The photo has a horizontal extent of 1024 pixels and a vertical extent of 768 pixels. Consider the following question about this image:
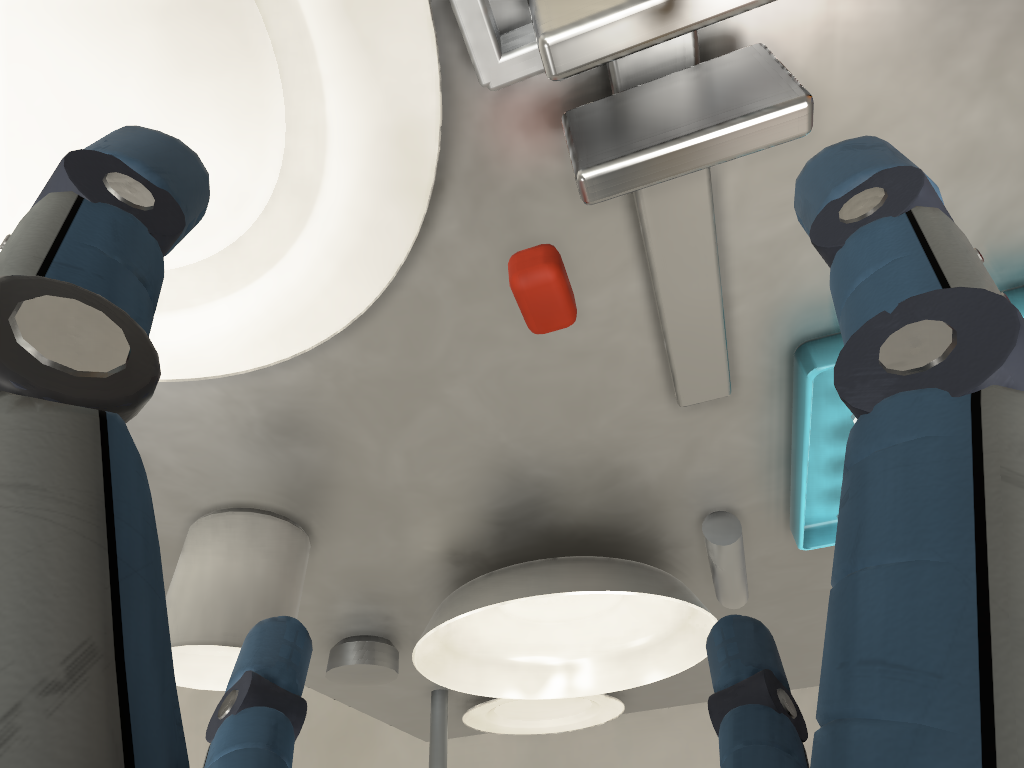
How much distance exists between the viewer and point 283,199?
0.234 meters

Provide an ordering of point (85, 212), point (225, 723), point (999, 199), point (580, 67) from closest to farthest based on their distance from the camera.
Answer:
point (85, 212), point (225, 723), point (580, 67), point (999, 199)

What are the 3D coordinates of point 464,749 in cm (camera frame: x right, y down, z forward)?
(-8.3, 64.1, 105.0)

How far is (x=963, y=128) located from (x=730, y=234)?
0.093 m

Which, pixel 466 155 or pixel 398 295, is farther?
pixel 398 295

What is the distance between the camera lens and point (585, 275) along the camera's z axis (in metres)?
0.280

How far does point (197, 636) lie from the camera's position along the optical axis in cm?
35.1

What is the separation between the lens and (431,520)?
0.439m

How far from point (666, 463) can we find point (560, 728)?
2.158 ft

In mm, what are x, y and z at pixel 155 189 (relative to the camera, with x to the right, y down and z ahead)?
(-53, -29, 90)

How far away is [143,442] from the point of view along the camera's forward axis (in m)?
0.354

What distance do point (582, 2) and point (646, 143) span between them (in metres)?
0.042

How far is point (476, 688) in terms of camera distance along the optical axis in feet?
1.901

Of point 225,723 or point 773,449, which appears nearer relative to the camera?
point 225,723

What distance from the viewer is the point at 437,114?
203 millimetres

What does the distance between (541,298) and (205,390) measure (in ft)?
0.727

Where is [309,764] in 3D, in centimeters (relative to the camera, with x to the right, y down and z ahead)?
(-37.9, 71.2, 112.1)

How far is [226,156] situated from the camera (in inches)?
8.80

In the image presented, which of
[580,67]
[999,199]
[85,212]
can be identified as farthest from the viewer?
[999,199]

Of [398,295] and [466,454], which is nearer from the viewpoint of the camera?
[398,295]

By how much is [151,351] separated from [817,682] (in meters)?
0.970

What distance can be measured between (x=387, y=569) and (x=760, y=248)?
1.236 feet

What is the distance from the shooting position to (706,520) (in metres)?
0.450
